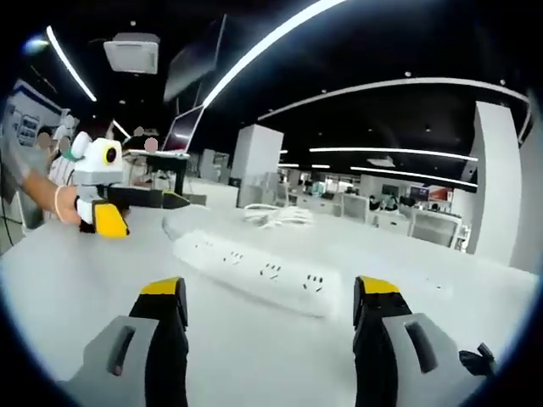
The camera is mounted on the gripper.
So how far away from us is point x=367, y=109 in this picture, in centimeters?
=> around 311.9 centimeters
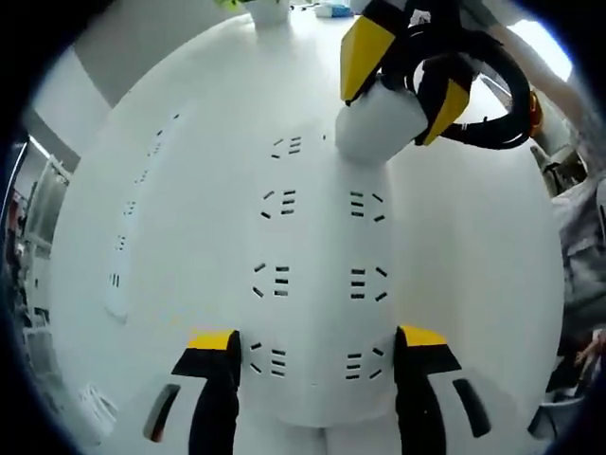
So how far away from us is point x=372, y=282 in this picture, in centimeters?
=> around 10.5 centimeters
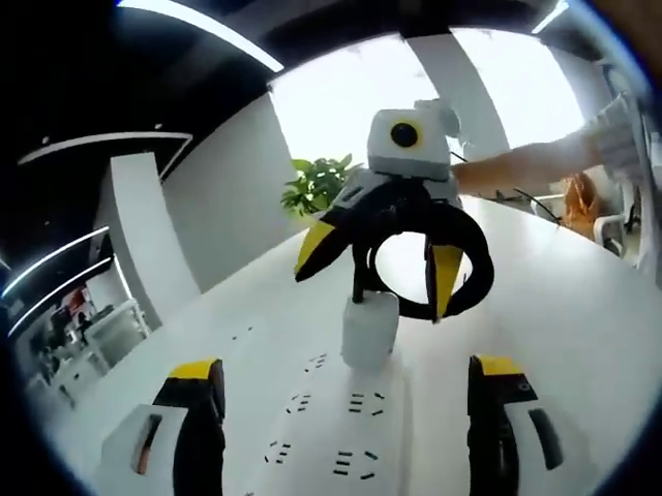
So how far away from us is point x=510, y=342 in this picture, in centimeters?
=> around 13.6 centimeters
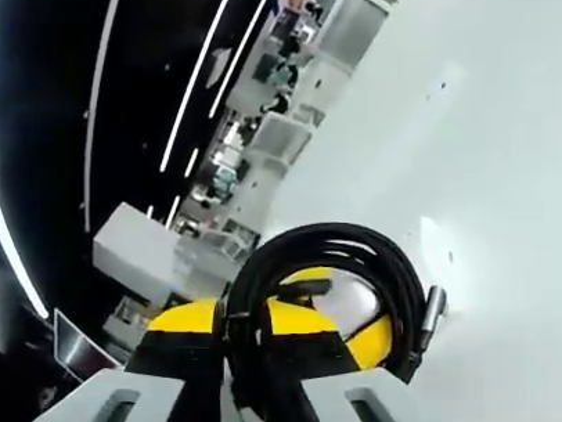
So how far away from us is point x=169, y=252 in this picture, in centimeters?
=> around 466.2 centimeters
